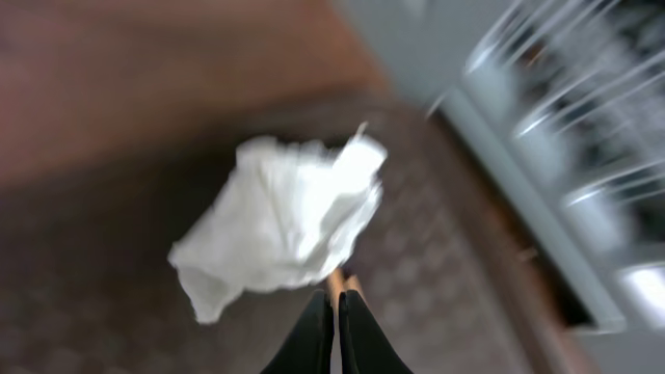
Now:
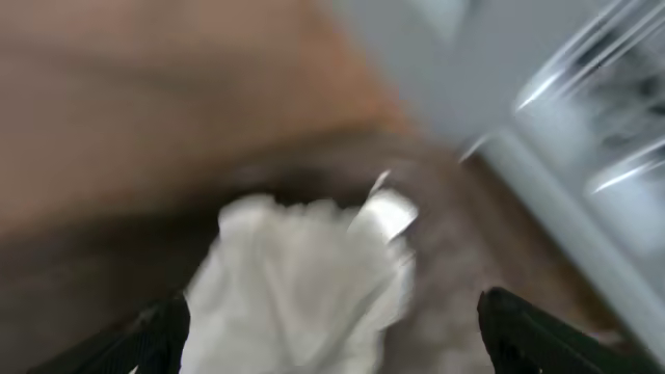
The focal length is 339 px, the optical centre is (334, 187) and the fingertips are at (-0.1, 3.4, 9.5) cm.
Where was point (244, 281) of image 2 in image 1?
[256, 200]
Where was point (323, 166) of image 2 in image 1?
[316, 116]
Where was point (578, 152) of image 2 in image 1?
[505, 106]
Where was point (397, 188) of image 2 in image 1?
[373, 135]
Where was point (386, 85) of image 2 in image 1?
[369, 54]
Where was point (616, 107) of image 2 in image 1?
[530, 70]
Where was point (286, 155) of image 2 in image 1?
[286, 107]
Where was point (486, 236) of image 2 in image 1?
[440, 176]
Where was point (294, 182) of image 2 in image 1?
[293, 128]
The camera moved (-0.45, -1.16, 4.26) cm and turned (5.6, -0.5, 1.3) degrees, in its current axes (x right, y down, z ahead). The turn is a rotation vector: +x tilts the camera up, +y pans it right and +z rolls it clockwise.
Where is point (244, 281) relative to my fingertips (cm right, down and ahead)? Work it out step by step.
In image 1: (256, 200)
Lens distortion: small
Corrected for the turn = (256, 200) rotated by (-5.6, 0.5, -1.3) degrees = (259, 235)
Shift in y = 235 - 281 = -46 px
Pixels from centre = 235 - 187 = 48 px
Depth = (focal length * move down - pixels from centre * move ahead) / shift = (339 * (-1.16) - 48 * 4.26) / (-46) = (-393.24 - 204.48) / (-46) = -597.72 / (-46) = 13.0 cm
Right of the camera = (x - centre x) * depth / focal length = (244 - 334) * 13.0 / 339 = -3.5 cm
Down from the camera = (y - centre y) * depth / focal length = (281 - 187) * 13.0 / 339 = 3.6 cm
From the fingertips = (right, down, depth) - fingertips = (-3.5, 3.6, 13.0) - (-0.1, 3.4, 9.5) = (-3.4, 0.2, 3.5) cm
Would the fingertips close on that exact spot? no
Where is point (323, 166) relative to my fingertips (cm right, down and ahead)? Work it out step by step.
In image 1: (316, 116)
Lens distortion: small
Corrected for the turn = (316, 116) rotated by (-5.6, 0.5, -1.3) degrees = (318, 150)
Shift in y = 150 - 166 = -16 px
Pixels from centre = 150 - 187 = -37 px
Depth = (focal length * move down - pixels from centre * move ahead) / shift = (339 * (-1.16) - (-37) * 4.26) / (-16) = (-393.24 - (-157.62)) / (-16) = -235.62 / (-16) = 14.7 cm
Right of the camera = (x - centre x) * depth / focal length = (323 - 334) * 14.7 / 339 = -0.5 cm
Down from the camera = (y - centre y) * depth / focal length = (166 - 187) * 14.7 / 339 = -0.9 cm
From the fingertips = (right, down, depth) - fingertips = (-0.5, -0.9, 14.7) - (-0.1, 3.4, 9.5) = (-0.4, -4.3, 5.2) cm
Would the fingertips close on that exact spot? no
